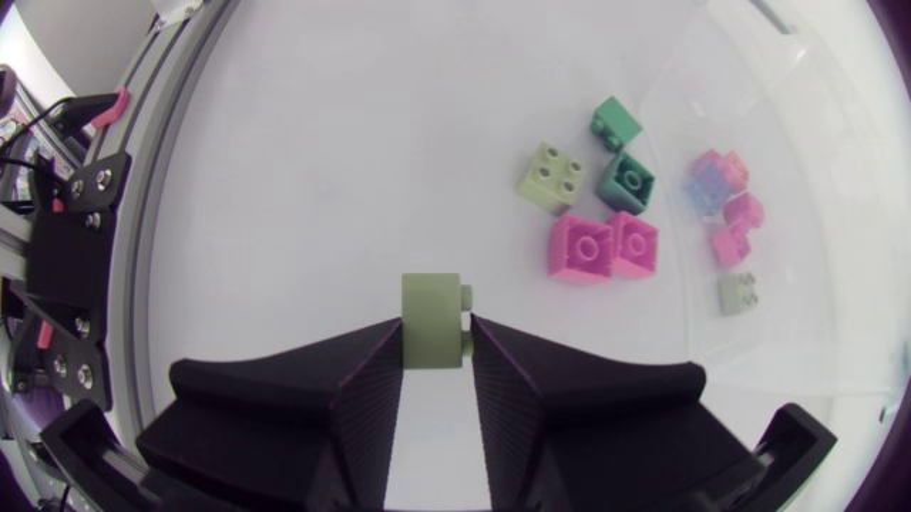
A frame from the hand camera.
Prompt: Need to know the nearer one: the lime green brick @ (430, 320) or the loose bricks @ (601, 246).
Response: the lime green brick

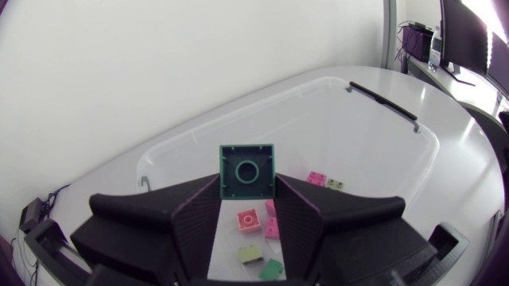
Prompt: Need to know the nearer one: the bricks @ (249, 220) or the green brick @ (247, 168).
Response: the green brick

